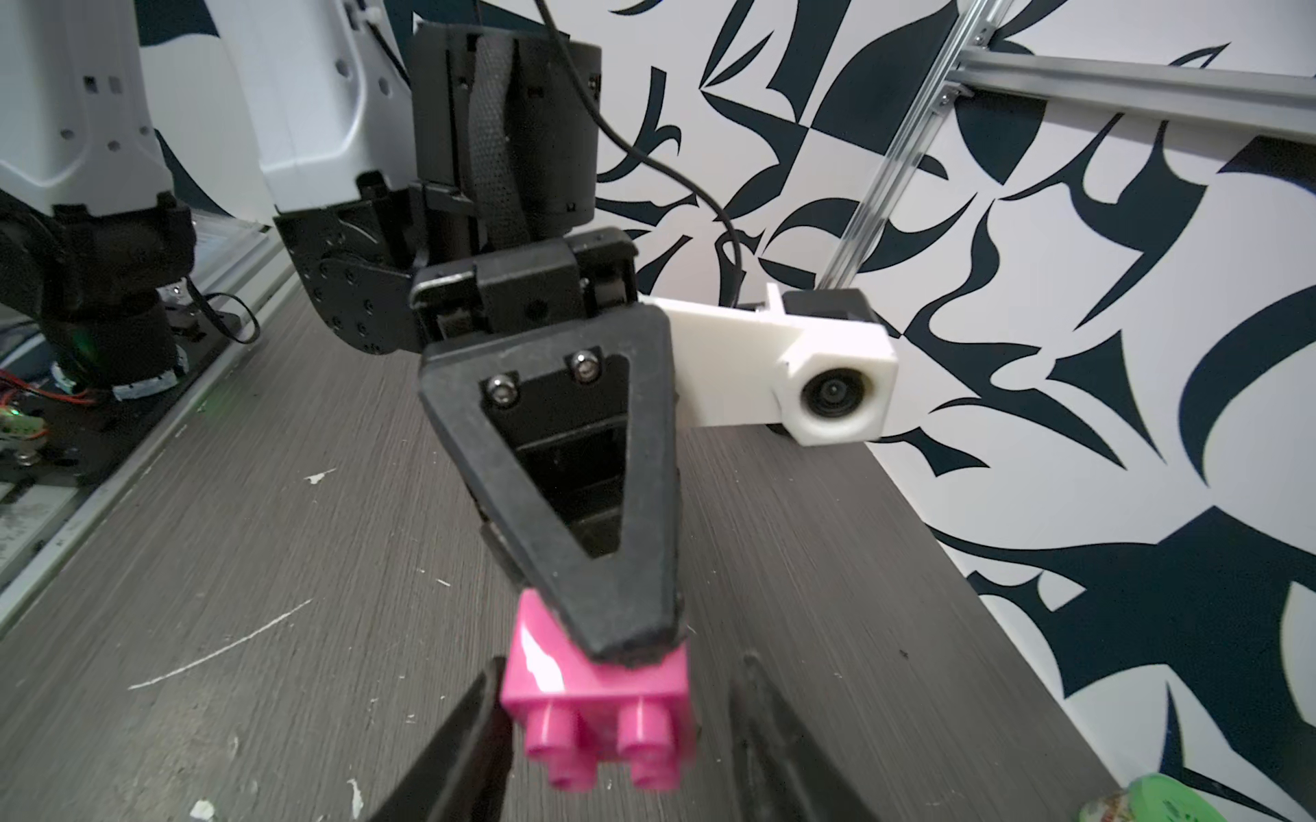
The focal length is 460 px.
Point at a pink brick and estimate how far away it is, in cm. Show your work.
Pixel: (598, 703)
Edges: (503, 681), (692, 719)
Span in the image = sqrt((692 - 503)**2 + (719 - 681)**2) = 193 px
Real span ~ 3.2 cm
Distance from the camera = focal length * real span / span in the image = 460 * 3.2 / 193 = 7.6 cm
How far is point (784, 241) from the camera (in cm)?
72.6
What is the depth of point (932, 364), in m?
0.590
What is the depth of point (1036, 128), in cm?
50.6
